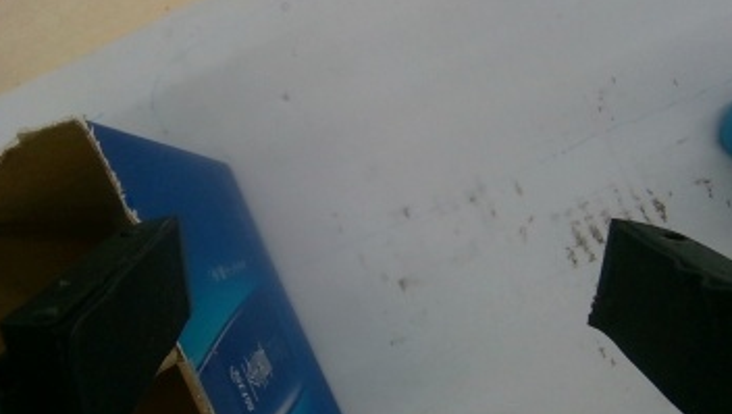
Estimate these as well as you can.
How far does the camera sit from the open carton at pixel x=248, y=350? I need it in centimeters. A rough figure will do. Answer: 21 centimeters.
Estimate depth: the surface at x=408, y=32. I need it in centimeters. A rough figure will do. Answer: 31 centimeters.
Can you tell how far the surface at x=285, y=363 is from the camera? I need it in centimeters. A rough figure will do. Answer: 26 centimeters.
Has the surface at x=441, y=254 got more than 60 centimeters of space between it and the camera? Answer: Nope.
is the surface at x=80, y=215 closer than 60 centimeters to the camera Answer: Yep.
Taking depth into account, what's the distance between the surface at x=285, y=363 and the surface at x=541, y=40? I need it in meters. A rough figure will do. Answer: 0.27 meters.
